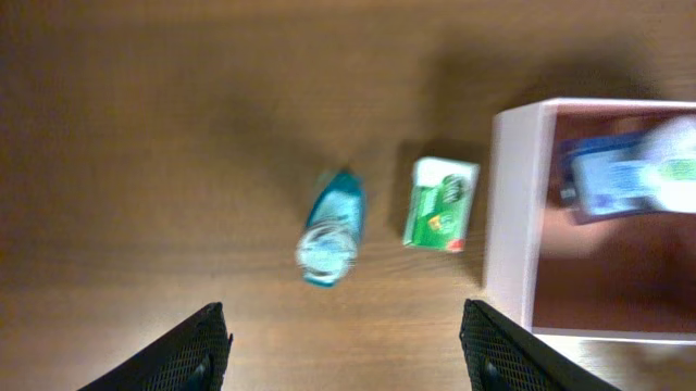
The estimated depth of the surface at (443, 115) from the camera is 36 cm.
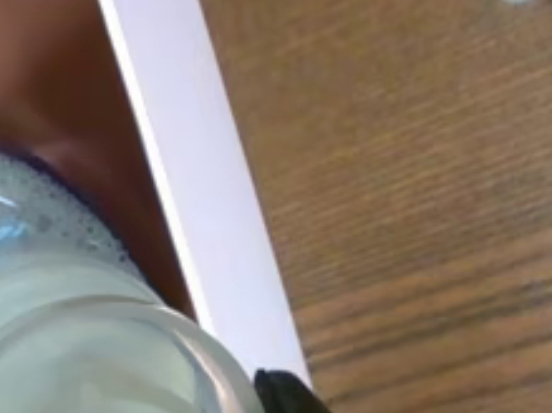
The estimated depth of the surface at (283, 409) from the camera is 9 cm.
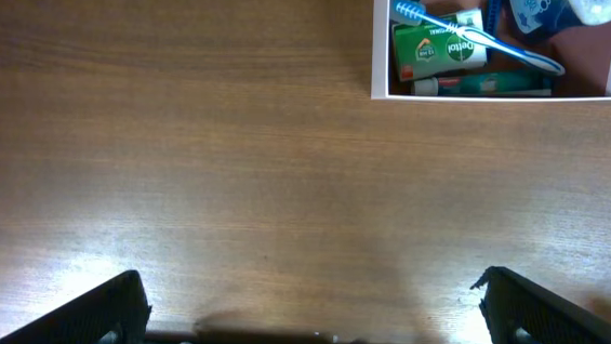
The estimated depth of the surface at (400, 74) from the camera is 35 cm.
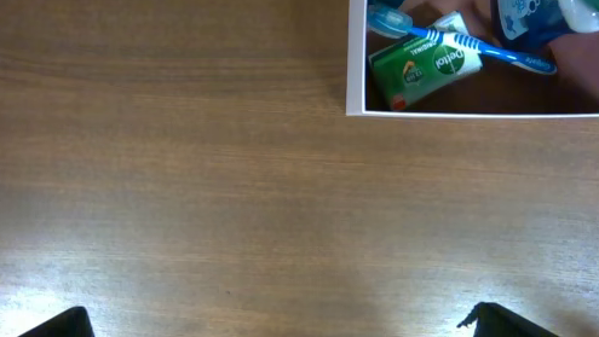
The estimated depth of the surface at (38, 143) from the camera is 39 cm.
